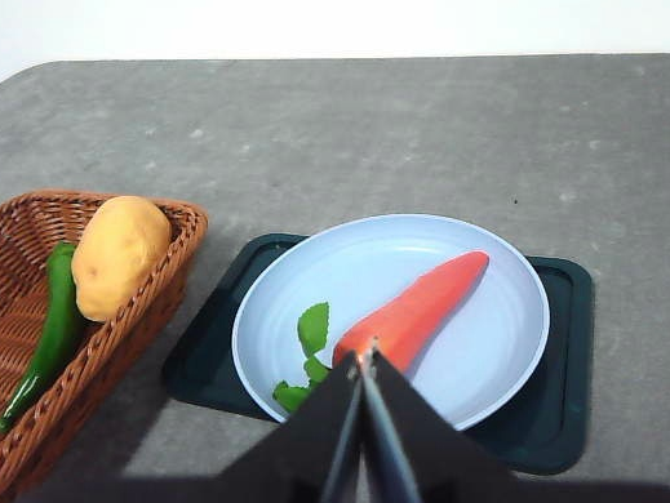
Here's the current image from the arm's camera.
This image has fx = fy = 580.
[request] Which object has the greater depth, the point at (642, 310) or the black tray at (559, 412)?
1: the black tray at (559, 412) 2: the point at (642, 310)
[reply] 2
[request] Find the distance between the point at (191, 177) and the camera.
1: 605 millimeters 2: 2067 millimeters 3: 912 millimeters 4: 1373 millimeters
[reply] 1
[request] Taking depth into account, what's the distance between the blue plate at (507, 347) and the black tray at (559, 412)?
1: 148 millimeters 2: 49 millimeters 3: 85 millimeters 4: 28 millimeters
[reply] 2
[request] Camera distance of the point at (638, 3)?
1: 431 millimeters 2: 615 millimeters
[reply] 2
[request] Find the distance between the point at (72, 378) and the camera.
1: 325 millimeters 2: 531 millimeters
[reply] 1
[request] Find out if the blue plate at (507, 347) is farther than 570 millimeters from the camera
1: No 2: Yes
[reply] 1
